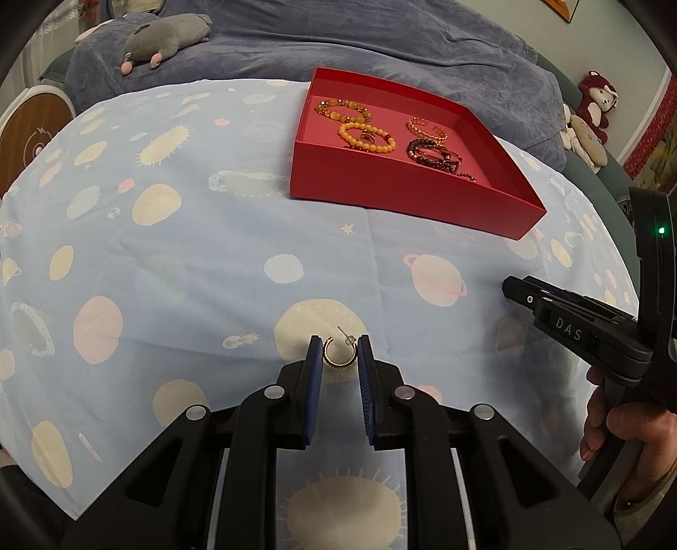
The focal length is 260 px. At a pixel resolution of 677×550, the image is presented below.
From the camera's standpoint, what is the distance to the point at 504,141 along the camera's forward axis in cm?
41.3

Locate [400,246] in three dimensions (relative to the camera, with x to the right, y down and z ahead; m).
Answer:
(0.045, -0.021, 0.187)

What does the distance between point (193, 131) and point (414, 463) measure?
317mm

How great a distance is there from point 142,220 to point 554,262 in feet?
1.359

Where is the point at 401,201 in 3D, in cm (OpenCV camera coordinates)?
(4.9, -5.7, 19.3)

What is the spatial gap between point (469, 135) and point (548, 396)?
34.9cm

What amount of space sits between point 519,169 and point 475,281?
0.527ft

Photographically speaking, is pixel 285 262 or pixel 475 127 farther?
pixel 475 127

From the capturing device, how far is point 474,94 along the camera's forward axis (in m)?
0.739

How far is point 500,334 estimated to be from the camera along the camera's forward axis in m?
0.165

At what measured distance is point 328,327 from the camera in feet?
0.475

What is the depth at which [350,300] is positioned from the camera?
0.512ft

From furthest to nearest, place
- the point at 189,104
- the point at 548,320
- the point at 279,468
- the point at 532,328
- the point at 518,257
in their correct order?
the point at 189,104 → the point at 518,257 → the point at 532,328 → the point at 548,320 → the point at 279,468

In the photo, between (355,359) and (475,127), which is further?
(475,127)

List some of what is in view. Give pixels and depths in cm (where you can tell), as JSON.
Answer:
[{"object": "planet-print cloth", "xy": [191, 275], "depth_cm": 14.2}, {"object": "gold hoop earring", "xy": [334, 363]}]

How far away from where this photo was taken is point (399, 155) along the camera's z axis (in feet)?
0.851

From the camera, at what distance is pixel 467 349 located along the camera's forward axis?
15.4cm

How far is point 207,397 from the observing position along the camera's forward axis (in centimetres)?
11.0
